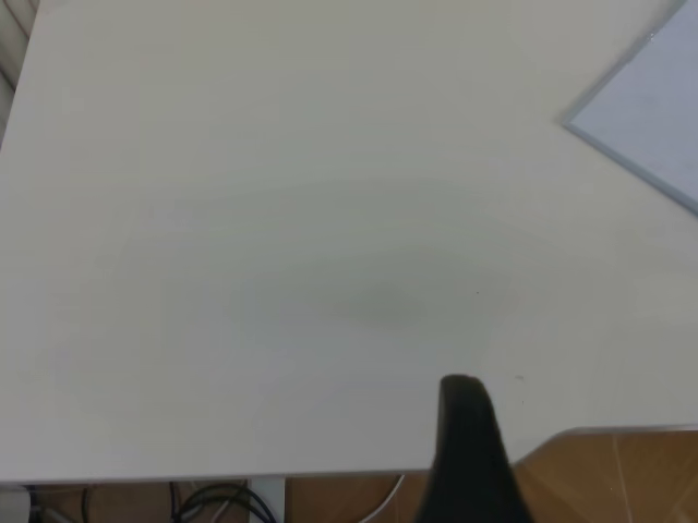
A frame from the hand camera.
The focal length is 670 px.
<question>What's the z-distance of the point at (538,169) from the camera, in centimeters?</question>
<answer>51.4cm from the camera.</answer>
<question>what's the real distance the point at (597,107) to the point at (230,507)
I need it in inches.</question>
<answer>Somewhere around 36.8in.</answer>
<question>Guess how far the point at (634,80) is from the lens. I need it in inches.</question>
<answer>Estimated at 21.4in.</answer>
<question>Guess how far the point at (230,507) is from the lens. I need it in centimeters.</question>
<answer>Somewhere near 117.4cm.</answer>
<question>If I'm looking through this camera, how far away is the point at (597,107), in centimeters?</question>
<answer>53.4cm from the camera.</answer>
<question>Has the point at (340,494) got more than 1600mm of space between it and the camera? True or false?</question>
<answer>False</answer>
